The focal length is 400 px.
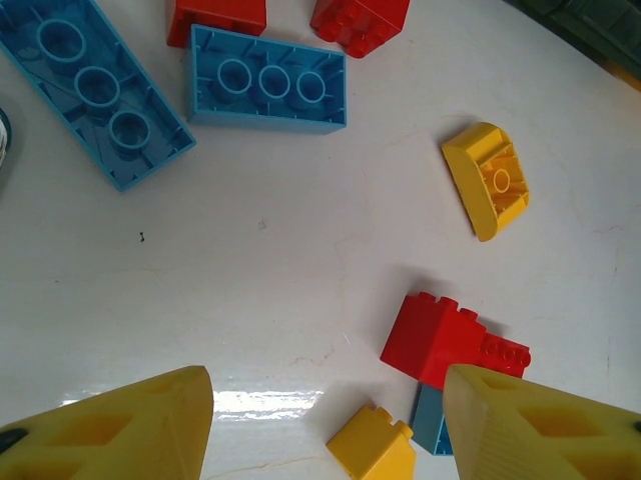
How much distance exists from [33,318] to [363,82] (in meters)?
0.176

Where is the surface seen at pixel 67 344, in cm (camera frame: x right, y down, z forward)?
(-9.4, 3.9, 14.5)

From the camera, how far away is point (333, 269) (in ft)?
0.642

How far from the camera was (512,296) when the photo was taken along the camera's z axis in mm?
258

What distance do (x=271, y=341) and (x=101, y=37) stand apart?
13.6 cm

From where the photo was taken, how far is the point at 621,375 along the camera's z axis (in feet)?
1.066

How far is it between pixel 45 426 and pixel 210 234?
108mm

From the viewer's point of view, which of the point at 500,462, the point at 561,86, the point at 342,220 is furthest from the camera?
the point at 561,86

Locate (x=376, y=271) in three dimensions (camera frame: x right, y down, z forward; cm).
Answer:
(2.9, 1.7, 20.8)

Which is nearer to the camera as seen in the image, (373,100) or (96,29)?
(96,29)

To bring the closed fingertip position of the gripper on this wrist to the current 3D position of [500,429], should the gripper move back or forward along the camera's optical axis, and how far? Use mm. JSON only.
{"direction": "back", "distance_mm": 28}

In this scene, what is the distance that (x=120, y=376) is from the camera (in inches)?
6.06

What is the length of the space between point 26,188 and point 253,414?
0.426ft

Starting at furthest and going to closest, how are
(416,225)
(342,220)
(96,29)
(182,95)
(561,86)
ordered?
1. (561,86)
2. (416,225)
3. (342,220)
4. (182,95)
5. (96,29)

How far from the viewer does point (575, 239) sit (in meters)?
0.288

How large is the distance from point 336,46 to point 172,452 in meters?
0.182

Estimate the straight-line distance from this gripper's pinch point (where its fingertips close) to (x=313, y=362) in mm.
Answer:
103

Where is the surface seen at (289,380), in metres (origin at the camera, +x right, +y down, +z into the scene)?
(-0.015, 0.067, 0.188)

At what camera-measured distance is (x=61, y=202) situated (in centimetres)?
14.3

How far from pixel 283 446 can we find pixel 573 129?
0.935 ft

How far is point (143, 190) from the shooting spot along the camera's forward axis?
0.155m

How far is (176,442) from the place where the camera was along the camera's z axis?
7.5cm

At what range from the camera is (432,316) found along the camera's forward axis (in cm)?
19.5

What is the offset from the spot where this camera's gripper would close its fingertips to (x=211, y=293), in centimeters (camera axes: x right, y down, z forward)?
(-4.8, -1.2, 7.6)

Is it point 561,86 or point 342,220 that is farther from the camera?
point 561,86

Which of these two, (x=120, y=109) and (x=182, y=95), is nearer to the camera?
(x=120, y=109)

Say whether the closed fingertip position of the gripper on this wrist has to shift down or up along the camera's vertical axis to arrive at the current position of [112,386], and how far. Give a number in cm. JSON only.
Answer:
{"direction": "down", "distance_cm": 2.3}
